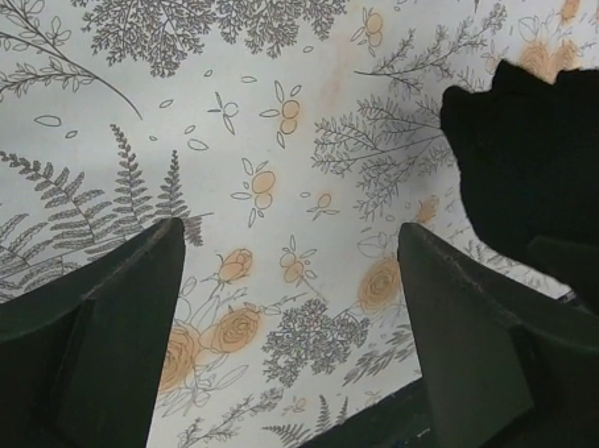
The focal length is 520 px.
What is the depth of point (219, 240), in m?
0.244
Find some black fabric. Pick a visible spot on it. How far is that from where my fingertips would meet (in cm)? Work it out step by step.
Where the fingertips would meet: at (289, 233), depth ≈ 14.9 cm
Black fabric: at (564, 160), depth ≈ 21.9 cm
Forward = object depth - fingertip depth = 21.9 - 14.9 = 7.0 cm
Right of the fingertips ≈ 11.6 cm
Down from the fingertips ≈ -2.3 cm
Total distance = √(forward² + right² + down²) = √(7.0² + 11.6² + (-2.3)²) = 13.7 cm
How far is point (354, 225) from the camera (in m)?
0.297
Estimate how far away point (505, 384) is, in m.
0.075
